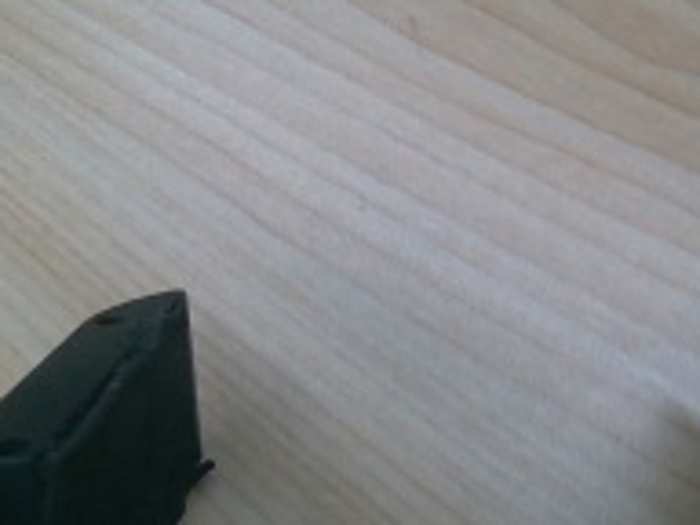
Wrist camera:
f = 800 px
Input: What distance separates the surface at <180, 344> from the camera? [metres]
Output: Close to 0.087 metres.
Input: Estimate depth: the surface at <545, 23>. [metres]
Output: Looks like 0.144 metres.
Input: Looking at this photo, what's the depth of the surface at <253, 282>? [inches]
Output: It's about 4.7 inches away.
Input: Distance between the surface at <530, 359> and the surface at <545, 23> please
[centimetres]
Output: 6.6 centimetres or so.
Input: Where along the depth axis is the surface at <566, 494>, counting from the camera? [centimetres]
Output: About 10.6 centimetres from the camera.
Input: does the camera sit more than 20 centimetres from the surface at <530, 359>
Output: No
